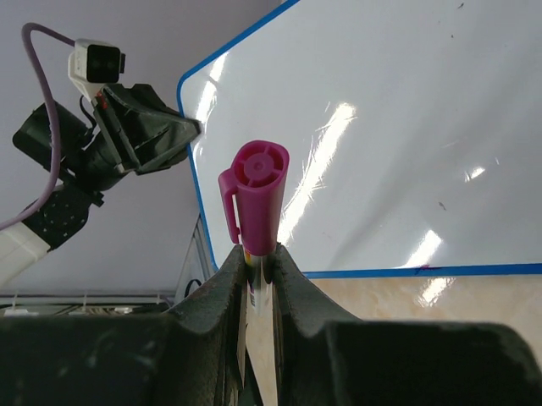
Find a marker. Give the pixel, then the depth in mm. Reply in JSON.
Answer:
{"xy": [257, 199], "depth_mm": 81}

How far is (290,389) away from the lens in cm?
6.9

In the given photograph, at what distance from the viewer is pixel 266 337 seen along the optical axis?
1.456 feet

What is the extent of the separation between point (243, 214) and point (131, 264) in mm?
801

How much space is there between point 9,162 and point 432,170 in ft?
2.176

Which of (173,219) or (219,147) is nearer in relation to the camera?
(219,147)

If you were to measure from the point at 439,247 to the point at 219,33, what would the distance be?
50.4 cm

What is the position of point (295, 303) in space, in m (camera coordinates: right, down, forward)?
(0.007, 0.026, 0.090)

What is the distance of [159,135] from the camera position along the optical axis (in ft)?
1.135

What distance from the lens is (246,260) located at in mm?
120

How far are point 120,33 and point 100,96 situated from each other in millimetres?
229

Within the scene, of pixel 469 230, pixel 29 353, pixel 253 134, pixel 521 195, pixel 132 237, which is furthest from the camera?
pixel 132 237

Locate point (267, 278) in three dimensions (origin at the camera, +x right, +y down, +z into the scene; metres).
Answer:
(-0.001, 0.028, 0.127)

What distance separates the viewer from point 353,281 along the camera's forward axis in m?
0.310

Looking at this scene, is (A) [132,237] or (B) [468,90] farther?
(A) [132,237]

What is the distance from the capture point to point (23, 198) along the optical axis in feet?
2.022

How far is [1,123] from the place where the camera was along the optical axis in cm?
53.6

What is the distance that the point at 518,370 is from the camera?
32mm
